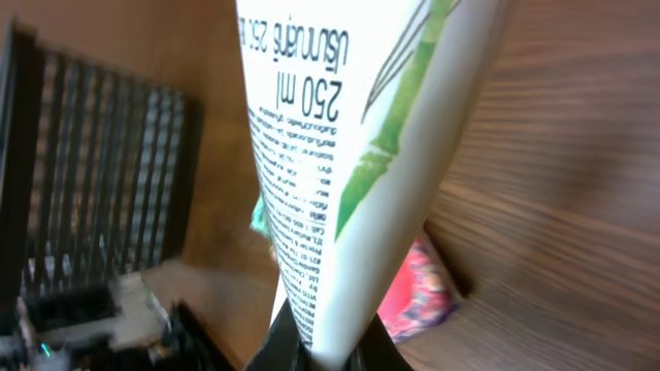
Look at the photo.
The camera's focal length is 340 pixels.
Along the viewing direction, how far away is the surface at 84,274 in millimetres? It's 544 mm away.
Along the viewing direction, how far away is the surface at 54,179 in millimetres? It's 480 mm away.
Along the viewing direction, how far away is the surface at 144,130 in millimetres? It's 559 mm away.
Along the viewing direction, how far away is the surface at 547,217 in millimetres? It's 247 mm away.
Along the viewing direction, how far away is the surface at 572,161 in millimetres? It's 239 mm away.
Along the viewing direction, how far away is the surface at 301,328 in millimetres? It's 69 mm away.
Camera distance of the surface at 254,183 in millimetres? Looks like 509 mm.
